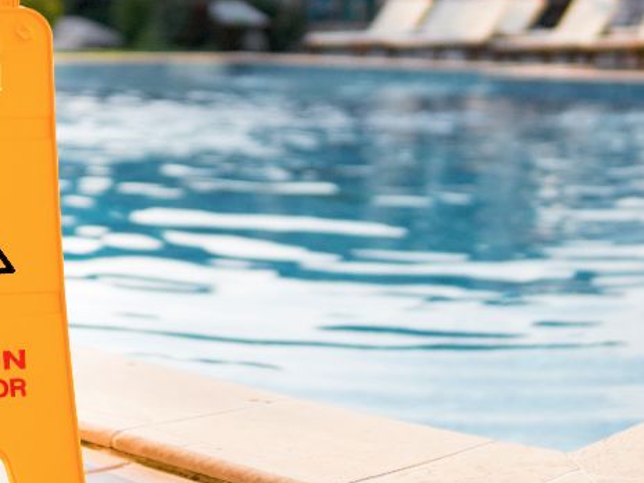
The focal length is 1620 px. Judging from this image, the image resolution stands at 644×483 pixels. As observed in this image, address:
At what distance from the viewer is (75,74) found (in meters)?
20.2

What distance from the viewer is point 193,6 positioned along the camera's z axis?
26.8 meters

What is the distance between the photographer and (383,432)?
3.54 m

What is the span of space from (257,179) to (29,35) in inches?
311

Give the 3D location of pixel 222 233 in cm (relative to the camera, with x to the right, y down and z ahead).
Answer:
(-51, -4, 834)

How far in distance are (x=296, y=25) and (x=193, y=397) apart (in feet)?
79.8

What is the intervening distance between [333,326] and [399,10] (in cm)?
1891

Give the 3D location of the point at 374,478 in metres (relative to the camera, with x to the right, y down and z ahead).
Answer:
(0.10, 0.46, 3.14)

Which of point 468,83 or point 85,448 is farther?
point 468,83

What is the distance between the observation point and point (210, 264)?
24.3ft

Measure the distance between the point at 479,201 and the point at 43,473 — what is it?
6.96 metres

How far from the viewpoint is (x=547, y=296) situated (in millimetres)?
6733

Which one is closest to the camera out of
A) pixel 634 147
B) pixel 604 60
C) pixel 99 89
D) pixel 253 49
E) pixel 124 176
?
pixel 124 176

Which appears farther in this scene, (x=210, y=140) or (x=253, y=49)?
(x=253, y=49)

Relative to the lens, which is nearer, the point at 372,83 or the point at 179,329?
the point at 179,329

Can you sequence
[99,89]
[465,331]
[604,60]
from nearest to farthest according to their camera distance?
[465,331] < [99,89] < [604,60]

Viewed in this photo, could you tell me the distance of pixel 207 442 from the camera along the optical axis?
3.38 m

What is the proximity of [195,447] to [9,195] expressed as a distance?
784 mm

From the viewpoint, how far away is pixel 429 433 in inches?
141

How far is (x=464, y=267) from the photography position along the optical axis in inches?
292

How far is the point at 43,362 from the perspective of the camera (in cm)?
282

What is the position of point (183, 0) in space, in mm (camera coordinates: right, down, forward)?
(-2377, -4149, 27762)

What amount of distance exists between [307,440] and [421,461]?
0.27m
